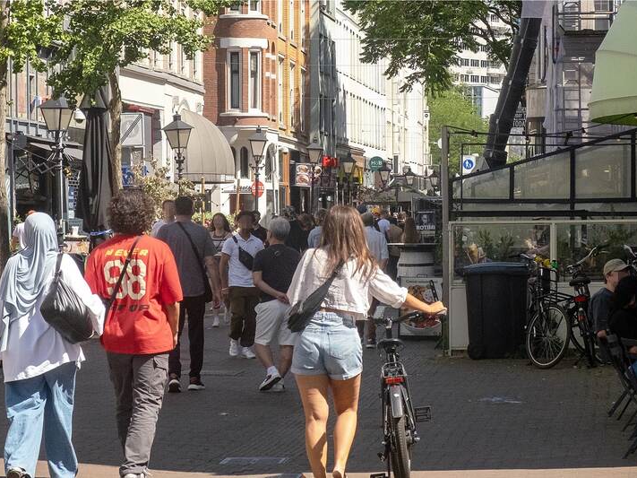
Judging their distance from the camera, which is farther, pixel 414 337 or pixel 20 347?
pixel 414 337

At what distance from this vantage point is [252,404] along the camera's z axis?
1262 centimetres

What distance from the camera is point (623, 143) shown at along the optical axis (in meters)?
19.9

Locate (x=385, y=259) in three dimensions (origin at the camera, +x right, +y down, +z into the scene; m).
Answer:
(0.87, 0.27, 18.69)

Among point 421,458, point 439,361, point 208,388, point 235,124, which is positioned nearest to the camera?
point 421,458

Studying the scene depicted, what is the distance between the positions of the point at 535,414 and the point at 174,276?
4426 millimetres

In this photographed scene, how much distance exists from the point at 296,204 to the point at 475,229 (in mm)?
51719

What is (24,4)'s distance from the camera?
19.2 m

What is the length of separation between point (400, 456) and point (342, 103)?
71.1m

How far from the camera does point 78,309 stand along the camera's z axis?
26.1 feet

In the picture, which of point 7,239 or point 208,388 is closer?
point 208,388

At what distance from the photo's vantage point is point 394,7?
1704 inches

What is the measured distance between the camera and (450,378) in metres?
14.9

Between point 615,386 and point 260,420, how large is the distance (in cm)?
416

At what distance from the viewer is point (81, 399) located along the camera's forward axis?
12.9 metres

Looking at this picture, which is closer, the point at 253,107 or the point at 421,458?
the point at 421,458

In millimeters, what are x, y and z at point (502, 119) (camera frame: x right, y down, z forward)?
(4883, -3171, 38590)

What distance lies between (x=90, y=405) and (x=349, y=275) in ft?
17.3

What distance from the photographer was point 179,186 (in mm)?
31423

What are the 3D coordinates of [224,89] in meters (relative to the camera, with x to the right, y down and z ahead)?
(-3.69, -5.88, 56.53)

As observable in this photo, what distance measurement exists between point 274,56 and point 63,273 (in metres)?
52.8

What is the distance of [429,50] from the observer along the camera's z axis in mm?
43033

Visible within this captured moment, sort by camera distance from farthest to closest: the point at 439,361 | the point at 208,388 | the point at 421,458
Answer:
the point at 439,361, the point at 208,388, the point at 421,458
